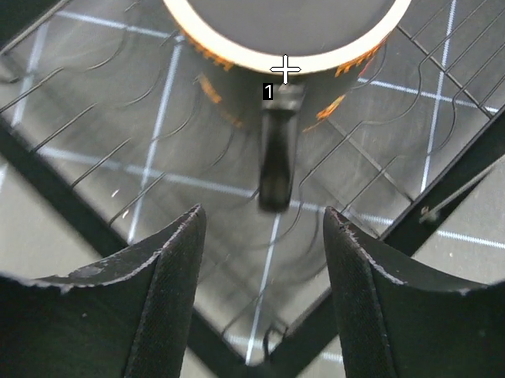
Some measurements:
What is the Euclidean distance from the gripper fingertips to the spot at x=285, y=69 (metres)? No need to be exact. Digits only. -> 0.07
